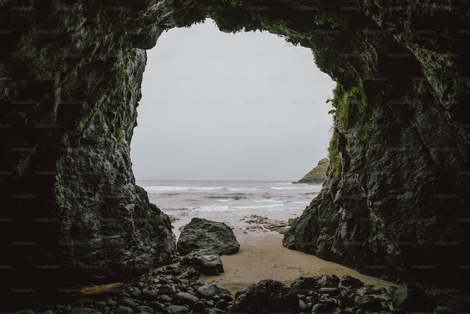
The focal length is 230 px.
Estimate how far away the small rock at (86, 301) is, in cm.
431.2
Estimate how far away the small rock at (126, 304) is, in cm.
427.3
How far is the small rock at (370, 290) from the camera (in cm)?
482.0
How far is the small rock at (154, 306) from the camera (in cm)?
426.6
